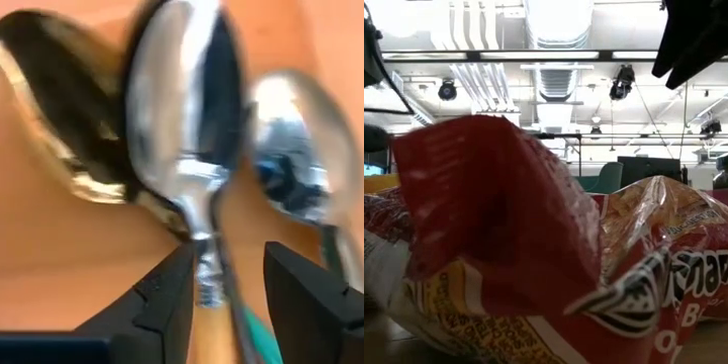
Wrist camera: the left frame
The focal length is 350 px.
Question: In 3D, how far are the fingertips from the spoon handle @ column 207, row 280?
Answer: 0.4in

